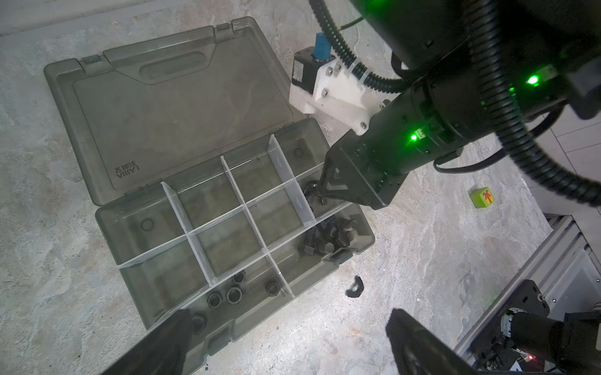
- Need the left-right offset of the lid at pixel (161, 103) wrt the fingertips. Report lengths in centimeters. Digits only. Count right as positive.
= -19.0
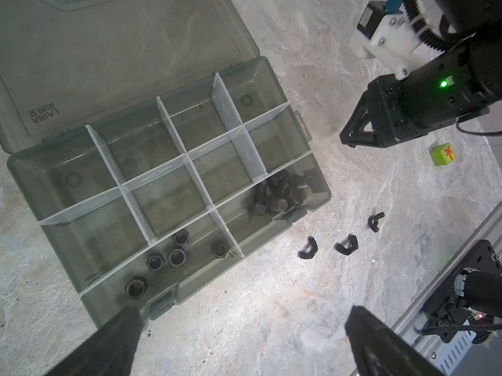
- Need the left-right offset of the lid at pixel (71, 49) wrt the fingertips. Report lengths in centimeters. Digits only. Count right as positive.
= -20.9
